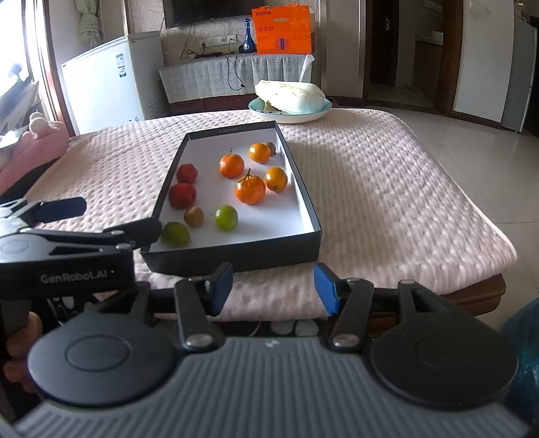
### How wide does the brown fruit measure, in mm?
25

### From this vantage point, how far off is the pink cloth, in mm?
338

### Need depth of the dark shallow box from the camera. Report lengths in mm.
307

### Say the depth of the cabbage. Report lengths in mm.
522

